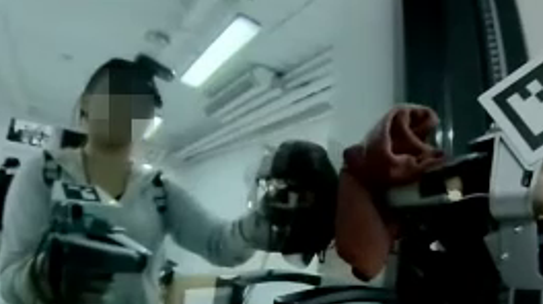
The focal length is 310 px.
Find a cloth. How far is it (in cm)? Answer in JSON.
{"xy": [393, 157], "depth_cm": 24.5}
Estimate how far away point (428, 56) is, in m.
0.519
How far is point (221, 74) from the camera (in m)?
3.086
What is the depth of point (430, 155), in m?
0.248
